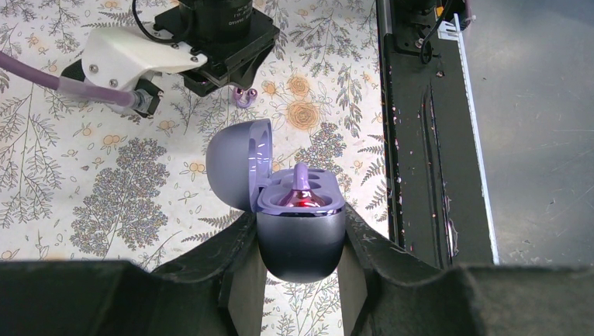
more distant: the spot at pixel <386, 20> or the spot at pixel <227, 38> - the spot at pixel <386, 20>
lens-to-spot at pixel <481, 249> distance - 40.6 cm
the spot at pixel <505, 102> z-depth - 48.6 cm
